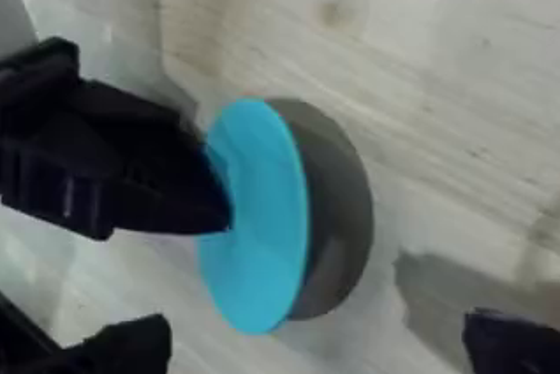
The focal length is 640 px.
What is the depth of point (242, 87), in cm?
33.1
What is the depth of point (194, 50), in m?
0.34
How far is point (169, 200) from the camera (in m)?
0.31
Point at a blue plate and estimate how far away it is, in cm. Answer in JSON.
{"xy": [254, 256], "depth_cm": 32.1}
